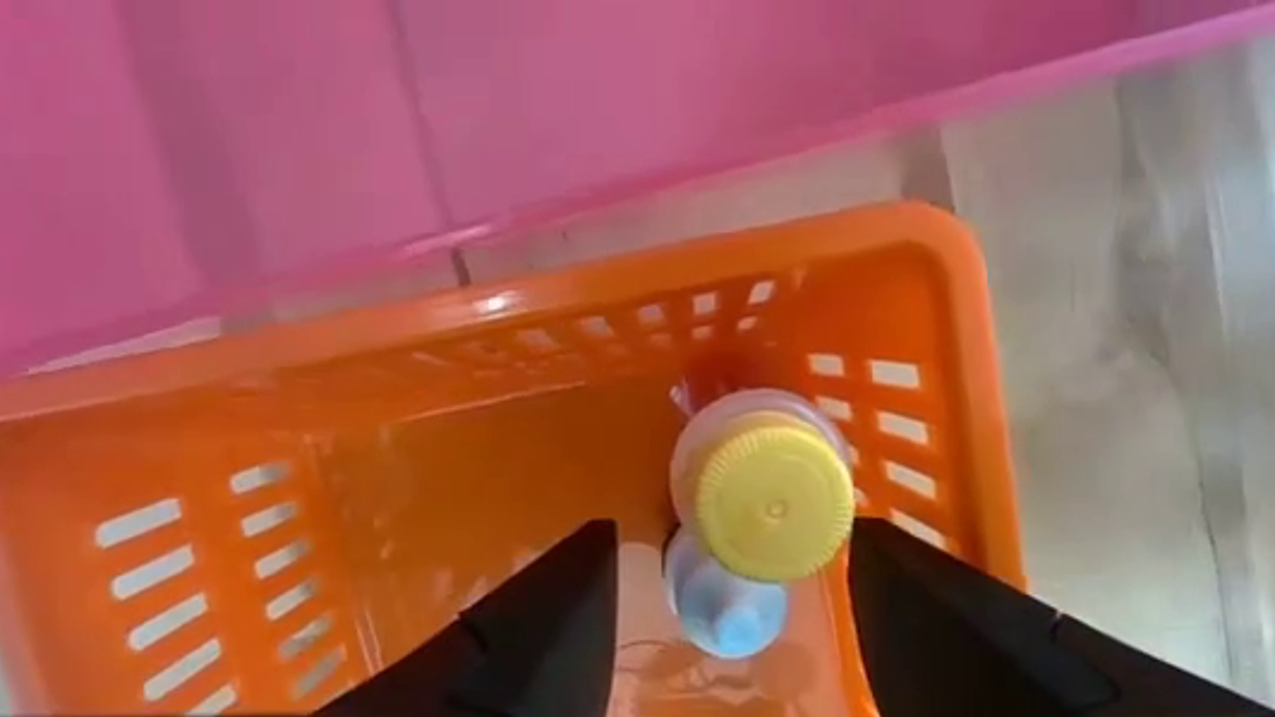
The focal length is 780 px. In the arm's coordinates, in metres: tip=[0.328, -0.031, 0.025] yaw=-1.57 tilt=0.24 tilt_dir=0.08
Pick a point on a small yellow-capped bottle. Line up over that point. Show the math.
Small yellow-capped bottle: at (765, 497)
Spot straight below the gripper: (751, 558)
Gap right in the picture ≈ -0.001 m
Gap up in the picture ≈ 0.015 m
Picture right, in the arm's axes = (cos(yaw), sin(yaw)) = (cos(-1.57), sin(-1.57)) = (0.001, -1.000)
Picture up, in the arm's axes = (-sin(yaw), cos(yaw)) = (1.000, 0.001)
Move = gap right × picture right + gap up × picture up = -0.001 × (0.001, -1.000) + 0.015 × (1.000, 0.001) = (0.015, 0.001) m
Target = tip + move = (0.328, -0.031) + (0.015, 0.001) = (0.343, -0.030) m
Length of the move = √(0.015² + 0.001²) = 0.015 m
Lined up before the move (within 0.02 m)? 0.015 < 0.02, so yes
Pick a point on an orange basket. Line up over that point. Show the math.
Orange basket: at (274, 531)
Spot straight below the gripper: (751, 558)
Gap right in the picture ≈ -0.077 m
Gap up in the picture ≈ -0.002 m
Picture right, in the arm's axes = (cos(yaw), sin(yaw)) = (cos(-1.57), sin(-1.57)) = (0.001, -1.000)
Picture up, in the arm's axes = (-sin(yaw), cos(yaw)) = (1.000, 0.001)
Move = gap right × picture right + gap up × picture up = -0.077 × (0.001, -1.000) + (-0.002) × (1.000, 0.001) = (-0.002, 0.077) m
Target = tip + move = (0.328, -0.031) + (-0.002, 0.077) = (0.326, 0.046) m
Length of the move = √((-0.002)² + 0.077²) = 0.077 m
Lined up before the move (within 0.02 m)? 0.077 ≥ 0.02, so no
